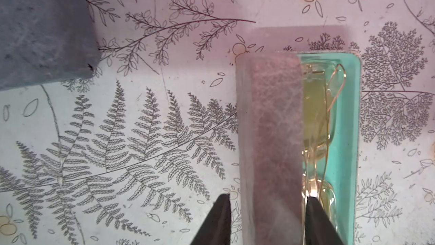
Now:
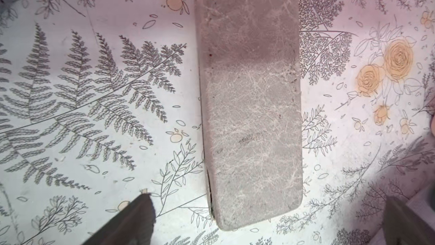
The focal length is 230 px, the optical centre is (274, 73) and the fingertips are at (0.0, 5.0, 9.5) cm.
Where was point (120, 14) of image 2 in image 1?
[190, 72]
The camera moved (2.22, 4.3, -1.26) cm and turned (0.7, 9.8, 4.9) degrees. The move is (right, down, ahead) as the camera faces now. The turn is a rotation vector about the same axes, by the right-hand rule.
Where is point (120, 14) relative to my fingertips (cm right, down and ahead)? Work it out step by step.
Match in image 1: (190, 72)
Lens distortion: small
With the camera's turn undone = (190, 72) rotated by (-0.7, -9.8, -4.9) degrees = (142, 84)
Disparity in y = 84 - 14 = 70 px
Pixels from centre = 84 - 73 = 11 px
Depth = (focal length × move down - pixels from centre × move ahead) / disparity = (230 × 4.3 - 11 × (-1.26)) / 70 = (989 - (-13.86)) / 70 = 1002.86 / 70 = 14.3 cm
Right of the camera ≈ -9.6 cm
Down from the camera ≈ -3.5 cm
From the fingertips = (right, down, depth) - fingertips = (-9.6, -3.5, 14.3) - (0.0, 5.0, 9.5) = (-9.6, -8.5, 4.8) cm
Is that point where the fingertips would close? no
